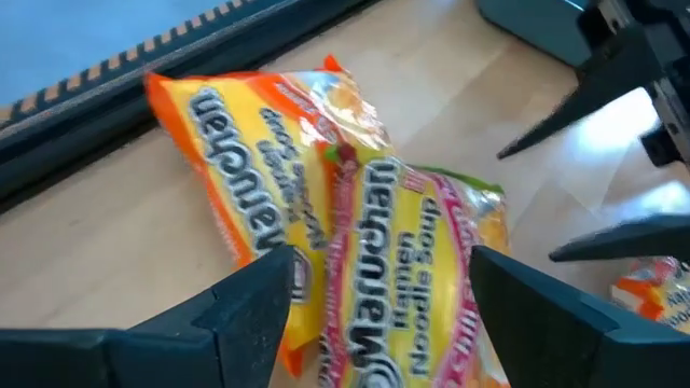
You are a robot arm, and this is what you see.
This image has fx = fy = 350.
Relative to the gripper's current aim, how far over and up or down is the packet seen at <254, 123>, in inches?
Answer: 2.0 in to the left, then 1.3 in up
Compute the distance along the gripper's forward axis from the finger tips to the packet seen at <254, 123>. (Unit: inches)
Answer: 2.2 in
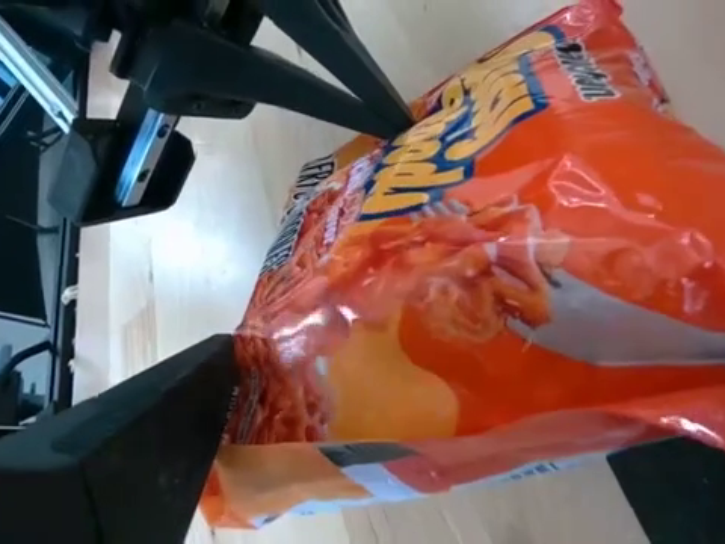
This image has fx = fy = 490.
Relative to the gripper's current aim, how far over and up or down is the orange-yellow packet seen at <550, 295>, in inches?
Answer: 0.7 in to the right, then 1.0 in up
